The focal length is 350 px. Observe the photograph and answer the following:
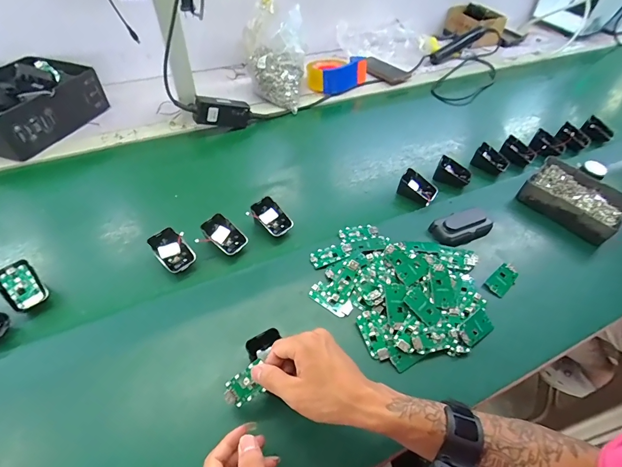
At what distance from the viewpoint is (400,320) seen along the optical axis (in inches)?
18.75

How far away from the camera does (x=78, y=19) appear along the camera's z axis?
82.0 cm

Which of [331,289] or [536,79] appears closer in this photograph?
[331,289]

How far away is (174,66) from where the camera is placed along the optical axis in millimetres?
676

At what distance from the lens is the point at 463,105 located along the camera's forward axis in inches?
37.84

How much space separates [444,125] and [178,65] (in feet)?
2.310

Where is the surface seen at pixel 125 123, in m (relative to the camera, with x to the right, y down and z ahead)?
(-0.425, -0.251, 0.802)

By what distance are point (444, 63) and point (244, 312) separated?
985mm

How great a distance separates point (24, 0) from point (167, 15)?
1.432ft

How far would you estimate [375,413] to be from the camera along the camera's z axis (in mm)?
322

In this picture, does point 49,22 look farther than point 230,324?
Yes

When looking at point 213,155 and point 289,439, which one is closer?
point 289,439

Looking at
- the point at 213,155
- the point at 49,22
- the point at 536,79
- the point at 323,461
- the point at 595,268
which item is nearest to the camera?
the point at 323,461

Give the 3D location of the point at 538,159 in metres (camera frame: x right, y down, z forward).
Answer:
(0.487, -0.158, 0.749)

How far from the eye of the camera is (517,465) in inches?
12.46

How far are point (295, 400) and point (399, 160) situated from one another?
0.563 metres

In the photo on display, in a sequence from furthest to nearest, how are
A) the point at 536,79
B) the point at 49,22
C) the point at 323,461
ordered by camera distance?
1. the point at 536,79
2. the point at 49,22
3. the point at 323,461

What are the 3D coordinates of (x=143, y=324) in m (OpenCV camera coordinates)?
(-0.226, 0.123, 0.473)

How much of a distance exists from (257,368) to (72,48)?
93.3 cm

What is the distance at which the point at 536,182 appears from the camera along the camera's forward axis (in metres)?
0.663

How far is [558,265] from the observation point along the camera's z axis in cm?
61.4

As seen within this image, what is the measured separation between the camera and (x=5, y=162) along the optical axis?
671 millimetres

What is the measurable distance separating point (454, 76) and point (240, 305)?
0.968 metres
